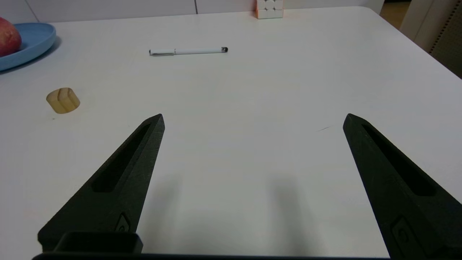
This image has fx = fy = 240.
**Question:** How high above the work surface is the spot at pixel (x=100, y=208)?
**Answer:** 13 centimeters

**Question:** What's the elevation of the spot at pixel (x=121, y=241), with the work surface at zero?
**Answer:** 13 centimeters

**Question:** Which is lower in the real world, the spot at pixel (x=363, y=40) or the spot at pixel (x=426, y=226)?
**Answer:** The spot at pixel (x=363, y=40)

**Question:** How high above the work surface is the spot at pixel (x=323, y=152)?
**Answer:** 0 centimeters

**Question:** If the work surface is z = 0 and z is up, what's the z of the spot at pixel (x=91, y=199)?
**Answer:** 13 centimeters

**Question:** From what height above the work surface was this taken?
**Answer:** 19 centimeters

